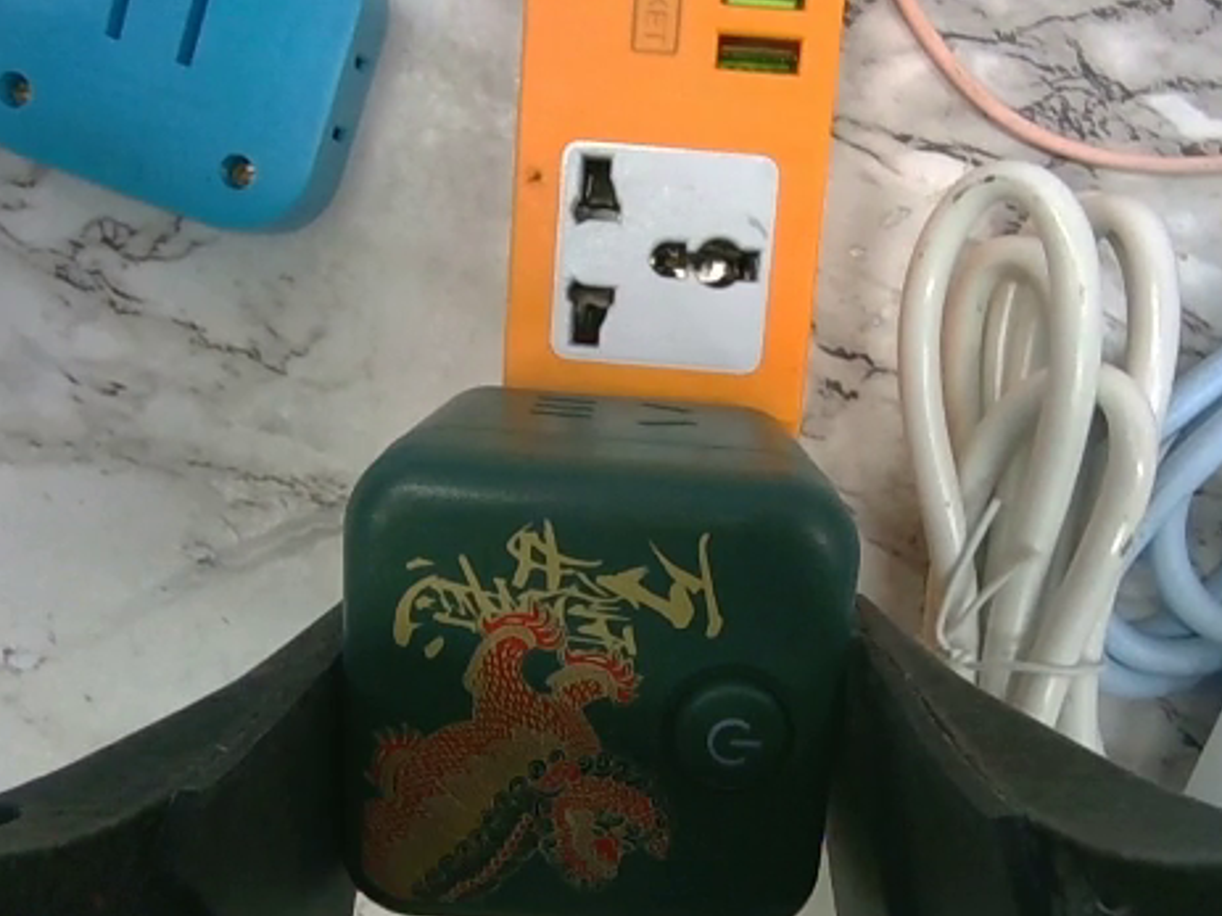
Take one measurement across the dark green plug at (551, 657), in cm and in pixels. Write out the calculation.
True size ~ 5.4 cm
Endpoints: (344, 643), (847, 677)
Apparent size = sqrt((847 - 344)**2 + (677 - 643)**2) = 504 px
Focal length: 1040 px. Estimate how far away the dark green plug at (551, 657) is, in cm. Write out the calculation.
Depth = focal length * true size / apparent size = 1040 * 5.4 / 504 = 11.1 cm
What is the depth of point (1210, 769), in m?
0.182
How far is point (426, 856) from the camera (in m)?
0.115
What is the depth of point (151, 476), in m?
0.202
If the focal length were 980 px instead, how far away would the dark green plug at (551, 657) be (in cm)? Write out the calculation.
Depth = focal length * true size / apparent size = 980 * 5.4 / 504 = 10.5 cm
